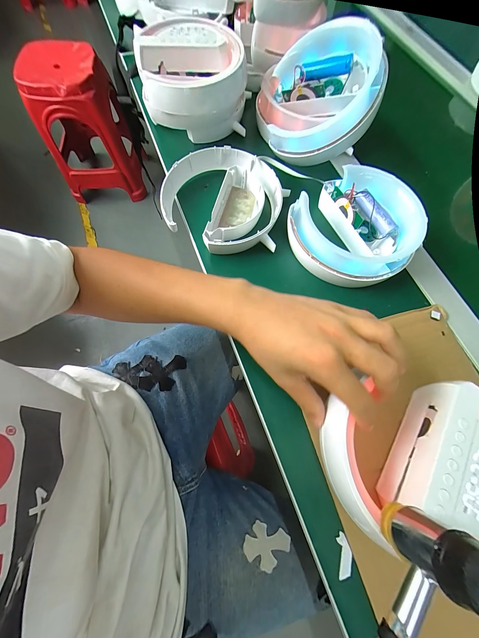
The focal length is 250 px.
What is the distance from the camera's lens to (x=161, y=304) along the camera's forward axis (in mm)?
253

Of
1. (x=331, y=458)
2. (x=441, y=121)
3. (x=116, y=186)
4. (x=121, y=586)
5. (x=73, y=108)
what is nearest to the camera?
(x=331, y=458)

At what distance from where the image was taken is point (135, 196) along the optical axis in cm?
117.8

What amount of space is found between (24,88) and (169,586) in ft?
4.861

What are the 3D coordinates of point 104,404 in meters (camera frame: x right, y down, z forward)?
(-0.167, 0.106, 0.307)

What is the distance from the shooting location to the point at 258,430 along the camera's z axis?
0.885m

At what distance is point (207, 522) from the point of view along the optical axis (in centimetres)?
34.3

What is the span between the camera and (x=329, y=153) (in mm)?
337

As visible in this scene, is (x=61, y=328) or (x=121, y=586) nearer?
(x=121, y=586)

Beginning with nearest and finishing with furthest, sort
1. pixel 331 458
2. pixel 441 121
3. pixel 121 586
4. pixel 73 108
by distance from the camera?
pixel 331 458
pixel 121 586
pixel 441 121
pixel 73 108

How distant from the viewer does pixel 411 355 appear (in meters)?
0.277

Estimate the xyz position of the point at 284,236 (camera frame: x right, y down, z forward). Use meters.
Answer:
(0.059, -0.108, 0.325)

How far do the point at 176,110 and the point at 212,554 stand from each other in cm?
58.6

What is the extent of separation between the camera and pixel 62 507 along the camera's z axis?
0.752 ft

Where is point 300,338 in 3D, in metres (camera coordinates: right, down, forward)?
(0.048, 0.015, 0.194)

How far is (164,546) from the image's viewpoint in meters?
0.286

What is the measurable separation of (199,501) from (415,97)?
0.766 metres

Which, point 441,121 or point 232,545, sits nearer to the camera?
point 232,545

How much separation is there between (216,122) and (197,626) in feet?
2.110

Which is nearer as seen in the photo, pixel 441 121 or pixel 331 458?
pixel 331 458

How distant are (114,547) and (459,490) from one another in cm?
31.5

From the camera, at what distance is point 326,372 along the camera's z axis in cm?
18.2

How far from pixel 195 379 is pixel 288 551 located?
11.27 inches
